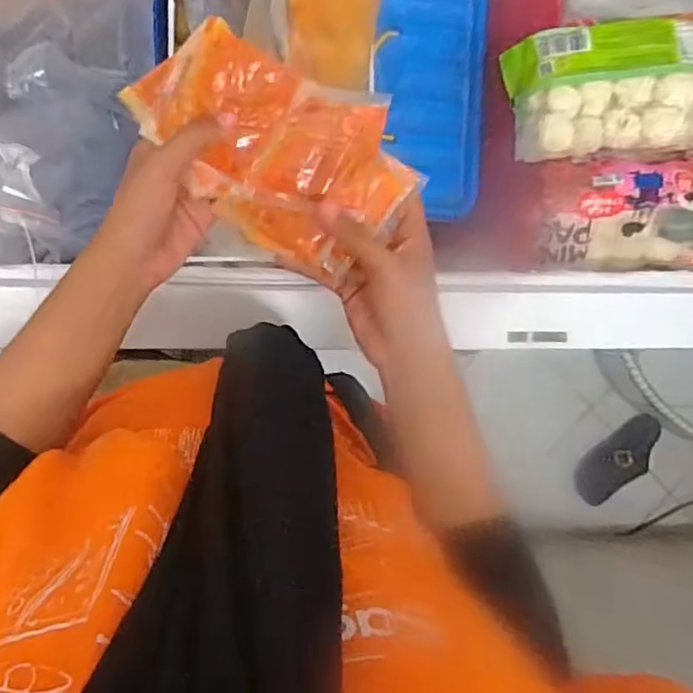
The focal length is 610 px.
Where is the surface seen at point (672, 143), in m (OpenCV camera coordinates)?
(0.336, -0.218, 0.692)

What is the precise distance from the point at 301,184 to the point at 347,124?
0.048 m

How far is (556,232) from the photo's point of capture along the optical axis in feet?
2.294

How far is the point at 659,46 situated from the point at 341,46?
35.3 cm

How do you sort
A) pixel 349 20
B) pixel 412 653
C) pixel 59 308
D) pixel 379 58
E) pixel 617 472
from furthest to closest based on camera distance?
pixel 617 472, pixel 379 58, pixel 349 20, pixel 59 308, pixel 412 653

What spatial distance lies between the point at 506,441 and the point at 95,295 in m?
1.449

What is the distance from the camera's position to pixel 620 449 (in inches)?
59.57

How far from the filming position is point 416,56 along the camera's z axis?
80.9cm

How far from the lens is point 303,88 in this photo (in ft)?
1.260

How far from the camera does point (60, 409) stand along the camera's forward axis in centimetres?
35.2

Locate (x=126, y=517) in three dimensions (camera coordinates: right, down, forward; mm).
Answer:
(-91, 69, 242)

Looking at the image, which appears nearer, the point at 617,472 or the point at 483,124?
the point at 483,124

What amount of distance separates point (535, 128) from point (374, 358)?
0.390m

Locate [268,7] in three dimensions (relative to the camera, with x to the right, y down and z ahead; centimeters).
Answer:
(-6.7, -27.8, 48.2)

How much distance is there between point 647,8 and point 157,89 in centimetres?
63.3

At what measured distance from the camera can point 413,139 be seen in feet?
2.701

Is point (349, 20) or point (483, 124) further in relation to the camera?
point (483, 124)

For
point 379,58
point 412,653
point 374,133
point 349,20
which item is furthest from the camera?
point 379,58

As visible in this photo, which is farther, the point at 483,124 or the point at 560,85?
the point at 483,124

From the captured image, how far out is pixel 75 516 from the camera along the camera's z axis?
254 millimetres

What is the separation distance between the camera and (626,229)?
70.5 cm

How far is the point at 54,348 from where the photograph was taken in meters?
0.344

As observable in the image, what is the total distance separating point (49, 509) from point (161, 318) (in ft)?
1.099
